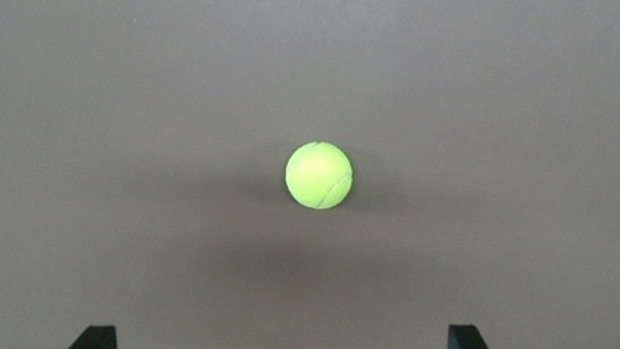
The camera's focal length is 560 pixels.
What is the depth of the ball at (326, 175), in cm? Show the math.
Actual size ≈ 6.6 cm
Opposite edges: (285, 175), (353, 175)
Size in pixels = 353 − 285 = 68 px
Distance = focal length × actual size / size in pixels = 560 × 6.6 / 68 = 54.4 cm
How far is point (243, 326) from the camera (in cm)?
60.7
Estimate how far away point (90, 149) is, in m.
0.58
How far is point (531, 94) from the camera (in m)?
0.57
